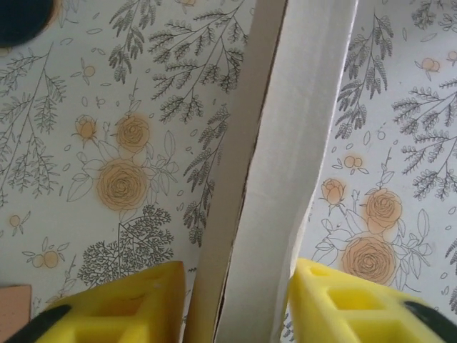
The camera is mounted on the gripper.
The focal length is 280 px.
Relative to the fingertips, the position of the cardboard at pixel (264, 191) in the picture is higher.
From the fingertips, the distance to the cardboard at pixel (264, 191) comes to 37mm.
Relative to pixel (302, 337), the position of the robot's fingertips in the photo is higher.
